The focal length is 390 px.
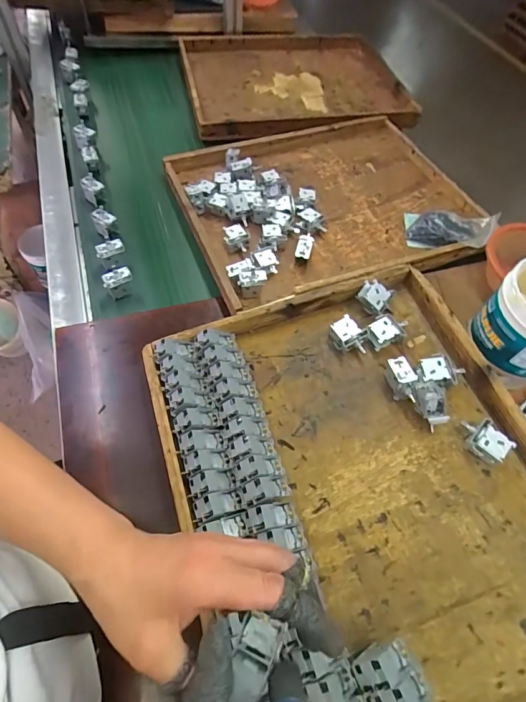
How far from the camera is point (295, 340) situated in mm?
538

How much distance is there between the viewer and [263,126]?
77.5 centimetres

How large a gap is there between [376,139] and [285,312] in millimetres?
509

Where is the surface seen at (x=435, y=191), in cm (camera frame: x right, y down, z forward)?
(32.2, -29.6, 73.2)

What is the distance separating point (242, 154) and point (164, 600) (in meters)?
0.710

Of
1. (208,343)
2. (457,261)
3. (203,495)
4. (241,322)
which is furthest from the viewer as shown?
(457,261)

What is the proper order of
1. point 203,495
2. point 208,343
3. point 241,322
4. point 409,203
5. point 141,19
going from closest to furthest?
point 203,495, point 208,343, point 241,322, point 409,203, point 141,19

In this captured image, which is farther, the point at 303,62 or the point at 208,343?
the point at 303,62

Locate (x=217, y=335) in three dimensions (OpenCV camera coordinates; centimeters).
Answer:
(-5.7, -2.0, 49.3)

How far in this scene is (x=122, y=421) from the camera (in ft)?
1.621

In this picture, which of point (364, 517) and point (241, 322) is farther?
point (241, 322)

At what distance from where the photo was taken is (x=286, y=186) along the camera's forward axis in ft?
2.257

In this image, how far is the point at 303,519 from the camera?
1.413 ft

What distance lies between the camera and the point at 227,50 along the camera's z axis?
91.9 centimetres

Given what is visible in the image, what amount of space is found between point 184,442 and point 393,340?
0.292 meters

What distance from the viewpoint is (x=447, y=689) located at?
35.3cm

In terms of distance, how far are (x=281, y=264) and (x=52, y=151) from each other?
50.5 centimetres

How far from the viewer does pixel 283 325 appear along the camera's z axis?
549 mm

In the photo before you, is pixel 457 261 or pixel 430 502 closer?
pixel 430 502

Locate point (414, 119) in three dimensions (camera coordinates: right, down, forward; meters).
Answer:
(0.317, -0.484, 0.822)

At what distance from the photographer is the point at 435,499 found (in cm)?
42.8

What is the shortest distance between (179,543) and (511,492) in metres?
0.365

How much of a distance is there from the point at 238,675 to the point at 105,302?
528 millimetres
